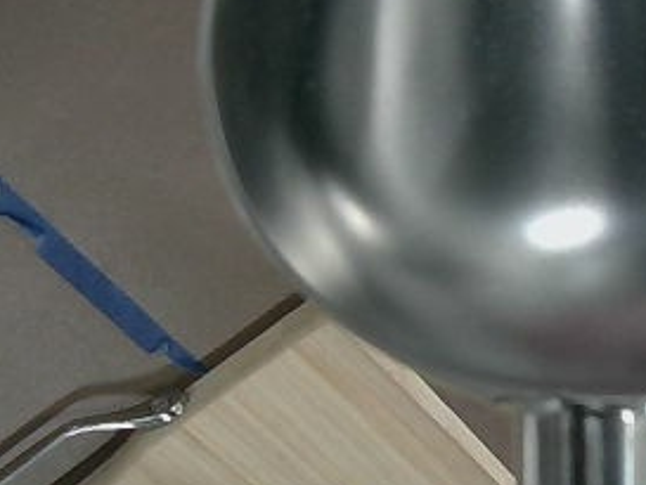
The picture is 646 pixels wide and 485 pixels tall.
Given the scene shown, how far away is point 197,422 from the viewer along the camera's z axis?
364 mm

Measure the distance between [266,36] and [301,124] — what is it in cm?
1.1

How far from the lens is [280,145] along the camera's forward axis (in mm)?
116

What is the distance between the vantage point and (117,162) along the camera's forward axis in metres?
0.340

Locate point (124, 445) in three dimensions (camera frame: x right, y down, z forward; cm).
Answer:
(-6.6, 6.9, 38.0)

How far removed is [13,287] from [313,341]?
93 mm

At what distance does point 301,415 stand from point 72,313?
0.079 m

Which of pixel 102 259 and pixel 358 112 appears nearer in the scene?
pixel 358 112

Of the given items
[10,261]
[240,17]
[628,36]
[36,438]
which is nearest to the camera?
[628,36]

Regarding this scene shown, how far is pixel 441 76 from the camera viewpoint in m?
0.102

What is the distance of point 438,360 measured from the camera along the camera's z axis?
115mm

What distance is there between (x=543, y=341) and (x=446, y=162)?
0.020 metres

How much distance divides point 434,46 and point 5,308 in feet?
0.928

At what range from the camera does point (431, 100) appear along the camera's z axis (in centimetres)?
10.3

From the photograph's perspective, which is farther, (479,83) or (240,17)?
(240,17)

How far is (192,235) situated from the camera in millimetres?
352

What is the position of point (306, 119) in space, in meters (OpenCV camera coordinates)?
(-0.001, -0.012, 0.112)

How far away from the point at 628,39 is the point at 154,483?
0.306 meters

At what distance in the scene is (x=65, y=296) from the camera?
1.180ft

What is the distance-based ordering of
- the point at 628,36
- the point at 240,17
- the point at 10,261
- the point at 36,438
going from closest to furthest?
the point at 628,36 → the point at 240,17 → the point at 10,261 → the point at 36,438

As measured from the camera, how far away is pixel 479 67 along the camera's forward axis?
0.100m

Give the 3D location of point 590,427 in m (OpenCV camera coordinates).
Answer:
(0.027, 0.019, 0.107)

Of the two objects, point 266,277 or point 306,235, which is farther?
point 266,277
